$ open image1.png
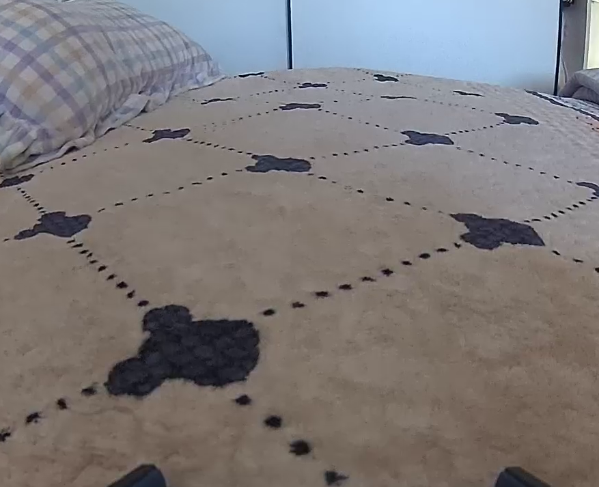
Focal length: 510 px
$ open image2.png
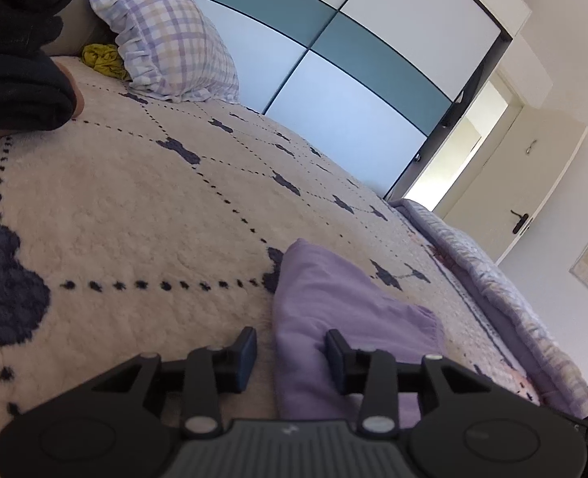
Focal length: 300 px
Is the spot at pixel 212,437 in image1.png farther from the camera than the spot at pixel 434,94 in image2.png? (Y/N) N.
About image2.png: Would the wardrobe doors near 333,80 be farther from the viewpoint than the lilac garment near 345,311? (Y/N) Y.
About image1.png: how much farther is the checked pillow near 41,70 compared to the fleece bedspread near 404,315 Around 14.8 inches.
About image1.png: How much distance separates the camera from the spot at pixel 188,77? Around 39.6 inches.
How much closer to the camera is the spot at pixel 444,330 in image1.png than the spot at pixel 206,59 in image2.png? 16.2 inches.
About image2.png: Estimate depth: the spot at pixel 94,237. Around 5.6 inches.
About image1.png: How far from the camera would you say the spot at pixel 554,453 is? Around 5.4 inches.
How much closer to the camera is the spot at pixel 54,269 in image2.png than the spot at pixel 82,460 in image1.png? 1.5 inches.
